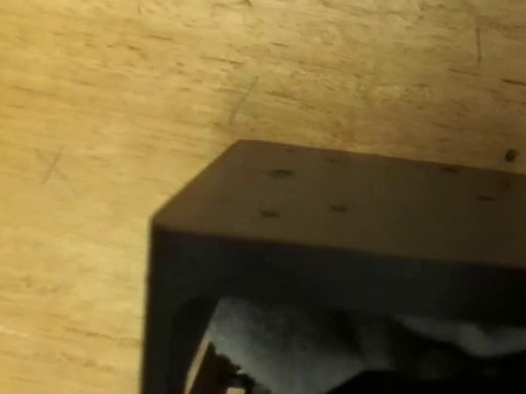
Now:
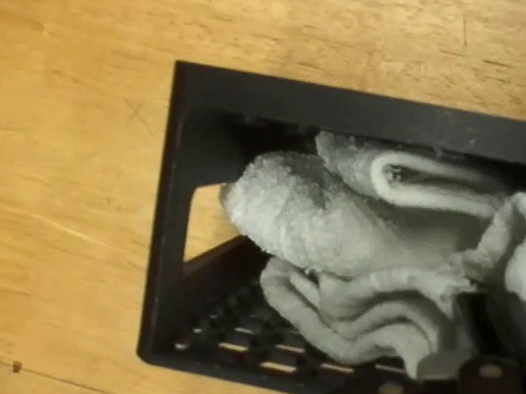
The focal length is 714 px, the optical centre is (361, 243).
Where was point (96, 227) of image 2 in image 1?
[15, 315]
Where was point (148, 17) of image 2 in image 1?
[56, 39]
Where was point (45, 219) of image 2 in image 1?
out of view
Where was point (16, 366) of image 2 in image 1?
out of view
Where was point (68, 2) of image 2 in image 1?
out of view
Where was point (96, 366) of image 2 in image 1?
out of view
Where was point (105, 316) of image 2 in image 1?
out of view
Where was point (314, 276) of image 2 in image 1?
out of view
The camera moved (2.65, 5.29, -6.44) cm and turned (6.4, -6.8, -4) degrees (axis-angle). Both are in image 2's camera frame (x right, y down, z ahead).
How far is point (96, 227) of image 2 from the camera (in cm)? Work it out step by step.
Same point in image 1: (15, 315)
Lens distortion: small
Without the rotation = (15, 315) rotated by (-6.4, 6.8, 4) degrees = (103, 370)
Parallax in y = 370 - 227 = 143 px
Pixels from centre = 370 - 243 = 127 px
Depth = (focal length * move down - pixels from centre * move ahead) / parallax = (714 * 5.29 - 127 * (-6.44)) / 143 = (3777.06 - (-817.88)) / 143 = 4594.94 / 143 = 32.1 cm
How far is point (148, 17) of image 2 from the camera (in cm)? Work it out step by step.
Same point in image 1: (56, 39)
Lens distortion: small
Without the rotation = (56, 39) rotated by (-6.4, 6.8, 4) degrees = (169, 113)
Parallax in y = 113 - 17 = 96 px
Pixels from centre = 113 - 243 = -130 px
Depth = (focal length * move down - pixels from centre * move ahead) / parallax = (714 * 5.29 - (-130) * (-6.44)) / 96 = (3777.06 - 837.2) / 96 = 2939.86 / 96 = 30.6 cm
